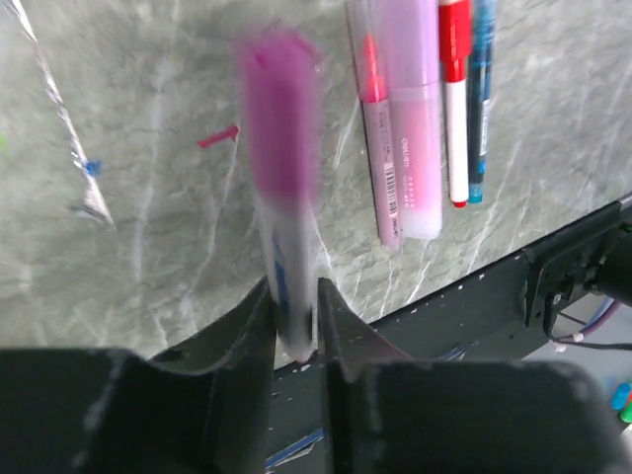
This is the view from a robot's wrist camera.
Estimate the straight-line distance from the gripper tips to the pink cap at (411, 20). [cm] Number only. 11.1
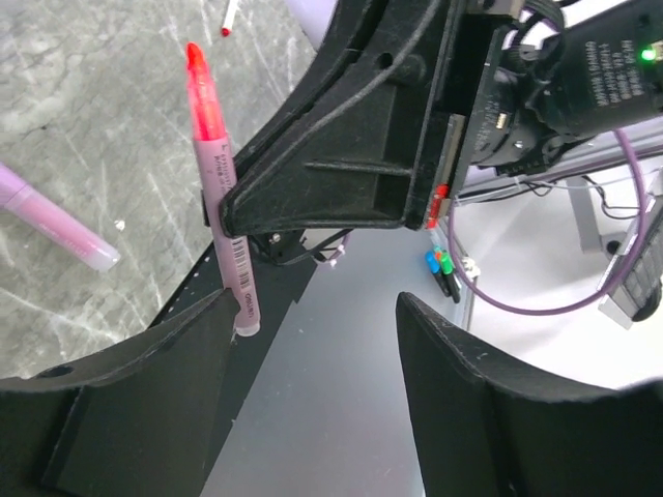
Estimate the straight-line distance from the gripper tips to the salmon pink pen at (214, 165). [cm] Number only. 5.9
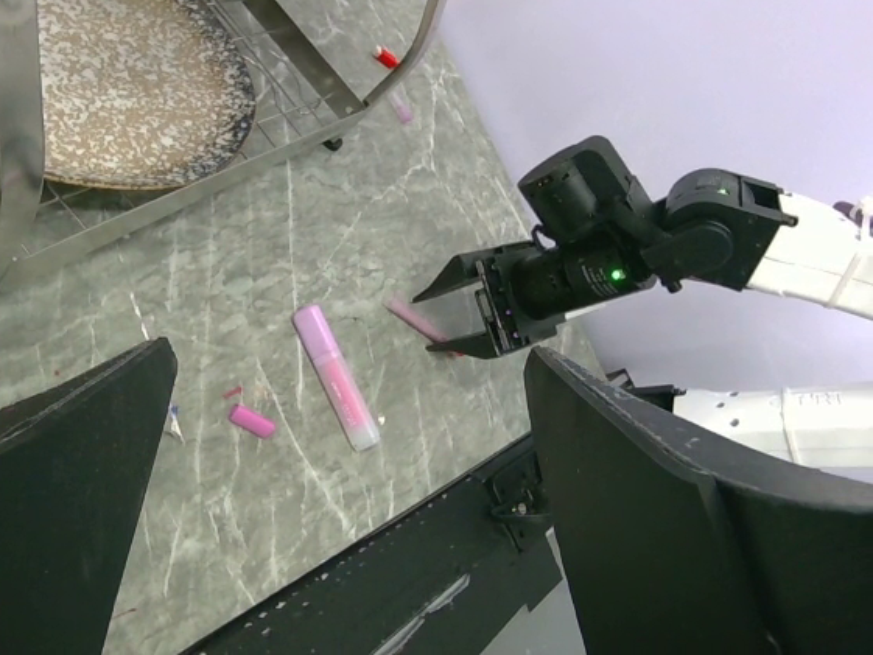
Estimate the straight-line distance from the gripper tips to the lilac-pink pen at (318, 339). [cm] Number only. 32.6
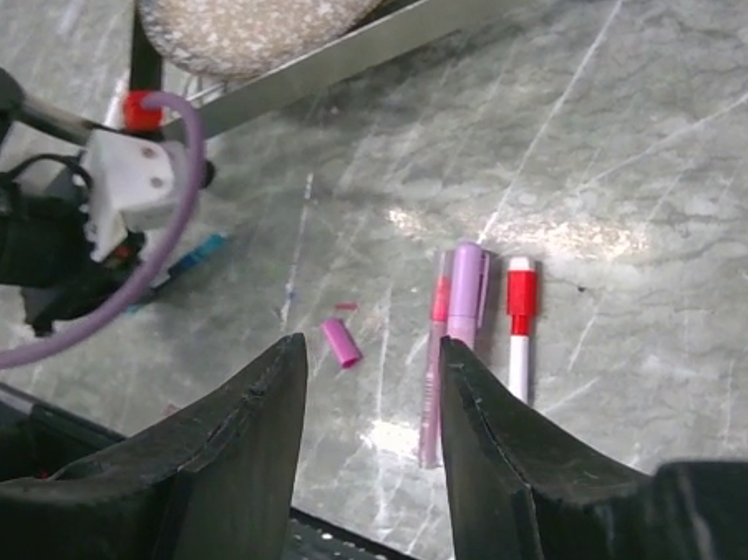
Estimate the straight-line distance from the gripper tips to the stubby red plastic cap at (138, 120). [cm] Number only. 26.4
